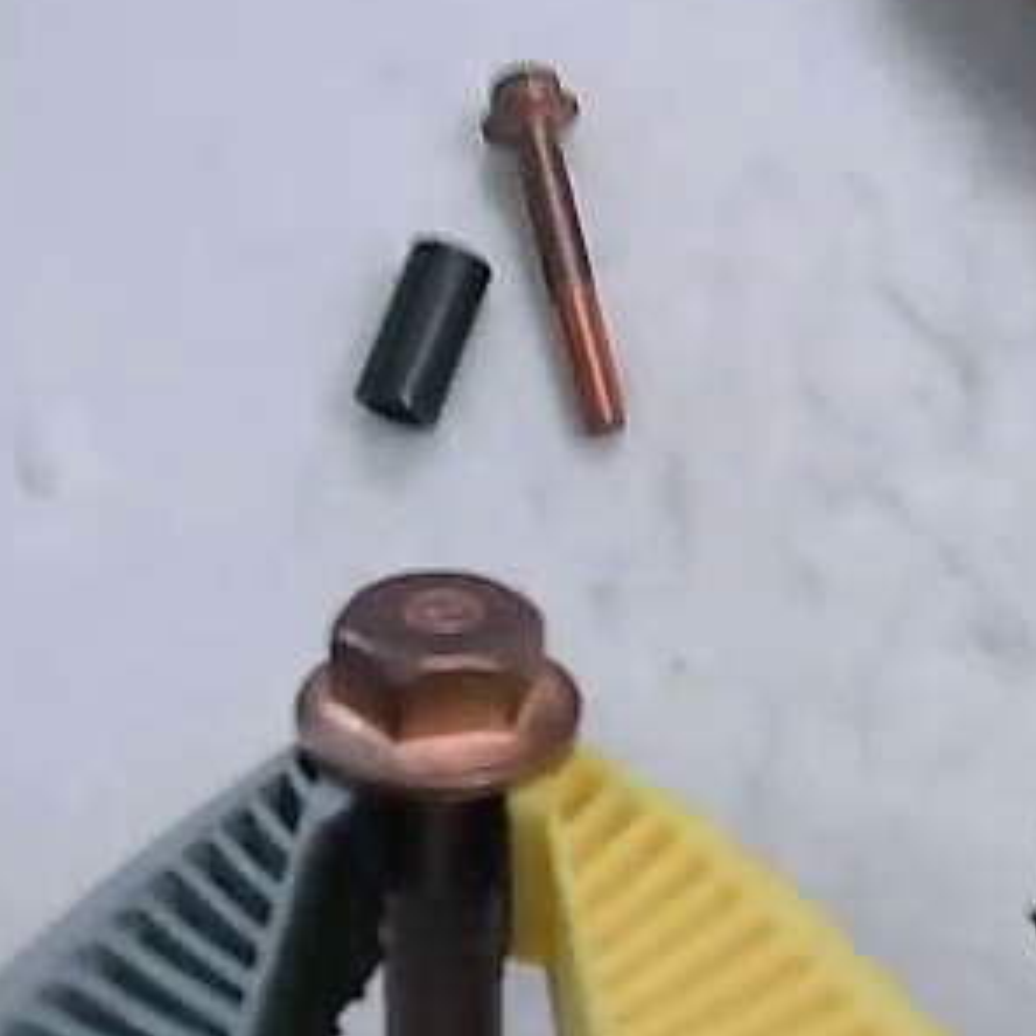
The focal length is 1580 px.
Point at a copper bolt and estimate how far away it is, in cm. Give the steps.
Position in the image: (530, 106)
Opposite edges: (522, 69), (575, 400)
Apparent span = sqrt((575 - 522)**2 + (400 - 69)**2) = 335 px
Real span ~ 7.7 cm
Distance = focal length * real span / apparent span = 1580 * 7.7 / 335 = 36.3 cm
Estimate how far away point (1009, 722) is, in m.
0.310
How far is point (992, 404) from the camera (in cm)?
32.8
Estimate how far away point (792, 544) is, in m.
0.328
